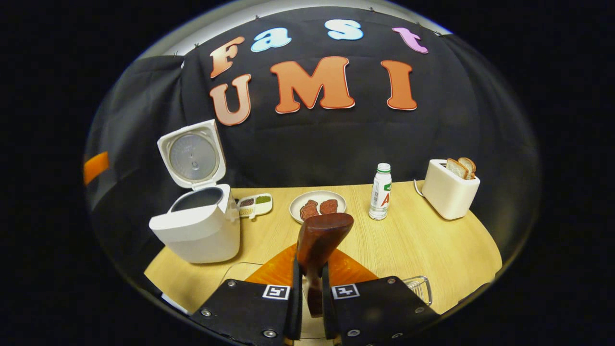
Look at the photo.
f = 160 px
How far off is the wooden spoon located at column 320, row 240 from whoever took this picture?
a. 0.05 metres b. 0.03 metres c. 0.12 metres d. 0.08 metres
d
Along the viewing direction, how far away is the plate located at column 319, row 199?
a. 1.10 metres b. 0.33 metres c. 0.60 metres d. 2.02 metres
c
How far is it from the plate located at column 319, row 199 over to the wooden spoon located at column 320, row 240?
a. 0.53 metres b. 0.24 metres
a
